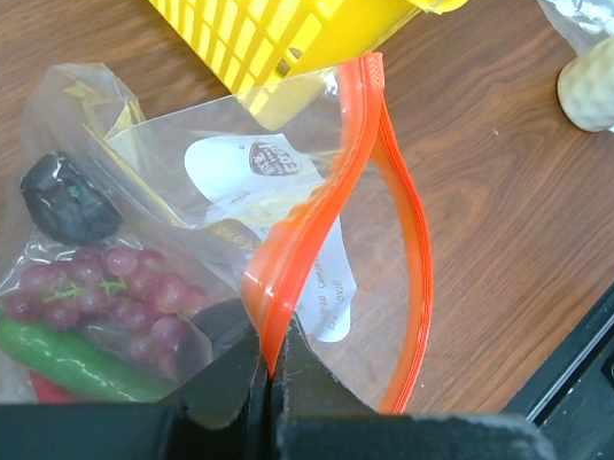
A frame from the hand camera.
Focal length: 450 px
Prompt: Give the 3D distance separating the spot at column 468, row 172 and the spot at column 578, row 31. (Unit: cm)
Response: 23.8 cm.

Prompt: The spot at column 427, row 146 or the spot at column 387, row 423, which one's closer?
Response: The spot at column 387, row 423.

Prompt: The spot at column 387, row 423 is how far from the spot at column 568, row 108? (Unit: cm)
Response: 54.1 cm.

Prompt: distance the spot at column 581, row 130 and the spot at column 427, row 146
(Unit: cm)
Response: 20.8 cm.

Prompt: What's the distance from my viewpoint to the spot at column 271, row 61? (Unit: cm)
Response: 25.7 cm.

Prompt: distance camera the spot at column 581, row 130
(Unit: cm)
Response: 49.3 cm.

